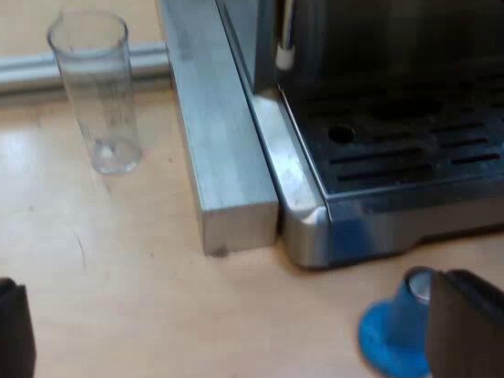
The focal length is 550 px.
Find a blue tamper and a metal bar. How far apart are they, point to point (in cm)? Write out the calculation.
Blue tamper: at (395, 337), depth ~ 32.3 cm
Metal bar: at (214, 141), depth ~ 39.1 cm
Gap across the image ~ 16.0 cm
Depth gap = 39.1 - 32.3 = 6.8 cm
Distance = sqrt(gap across the image**2 + depth gap**2) = sqrt(16.0**2 + 6.8**2) = 17.4 cm
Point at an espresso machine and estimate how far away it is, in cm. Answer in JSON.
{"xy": [395, 141], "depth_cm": 38.1}
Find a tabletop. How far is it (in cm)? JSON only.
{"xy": [130, 305], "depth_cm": 36.6}
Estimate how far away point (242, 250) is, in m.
0.391
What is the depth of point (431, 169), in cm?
36.5
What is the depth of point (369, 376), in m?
0.334
